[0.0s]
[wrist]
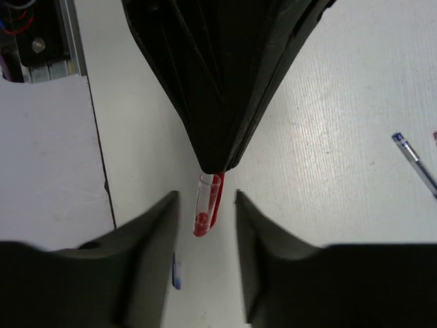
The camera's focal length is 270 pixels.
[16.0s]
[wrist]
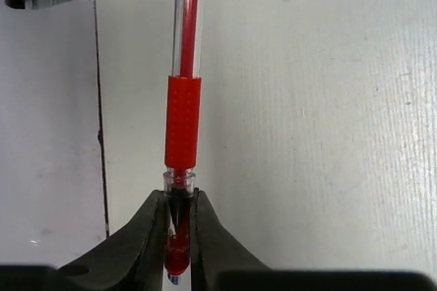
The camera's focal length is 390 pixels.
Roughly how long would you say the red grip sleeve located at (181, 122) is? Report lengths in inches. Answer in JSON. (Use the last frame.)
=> {"estimate_in": 1.2}
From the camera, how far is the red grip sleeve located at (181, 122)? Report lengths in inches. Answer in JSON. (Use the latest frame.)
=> {"estimate_in": 4.8}
